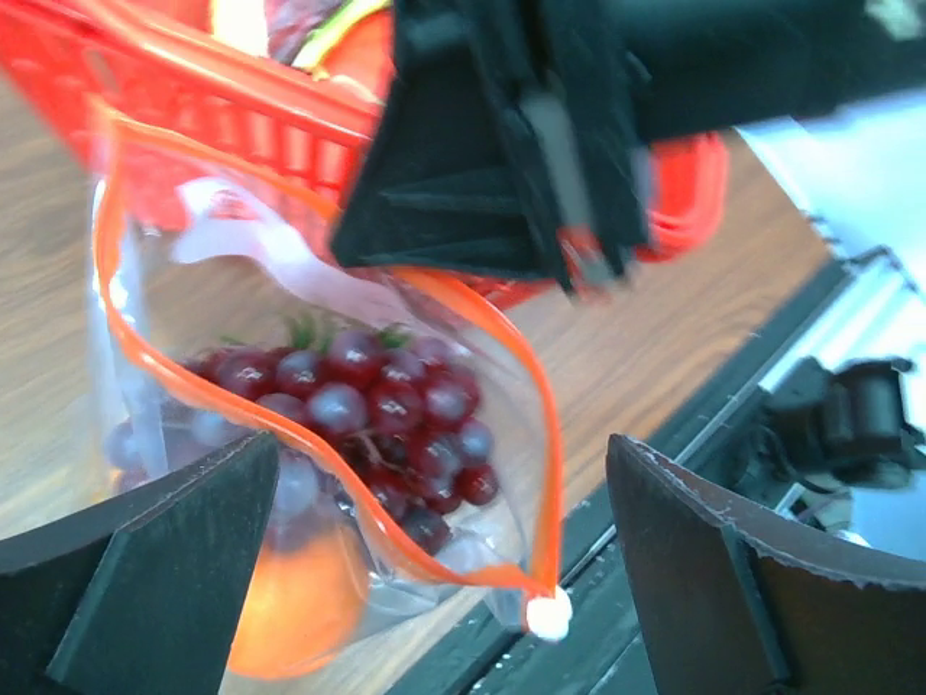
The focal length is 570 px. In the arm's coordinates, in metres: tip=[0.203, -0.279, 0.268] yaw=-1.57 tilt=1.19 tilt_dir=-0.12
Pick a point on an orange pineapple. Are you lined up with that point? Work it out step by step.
Orange pineapple: pixel (282, 608)
Going straight down, the gripper lands at: (388, 477)
Error right in the picture ≈ -0.034 m
Error up in the picture ≈ -0.049 m
Picture right, in the arm's axes = (cos(yaw), sin(yaw)) = (cos(-1.57), sin(-1.57)) = (0.001, -1.000)
Picture up, in the arm's axes = (-sin(yaw), cos(yaw)) = (1.000, 0.001)
Move = error right · picture right + error up · picture up = -0.034 · (0.001, -1.000) + (-0.049) · (1.000, 0.001) = (-0.049, 0.034) m
Goal = tip + move = (0.203, -0.279) + (-0.049, 0.034) = (0.154, -0.245) m
Distance to move = √((-0.049)² + 0.034²) = 0.060 m
Lined up (within 0.02 m)? 0.060 ≥ 0.02, so no
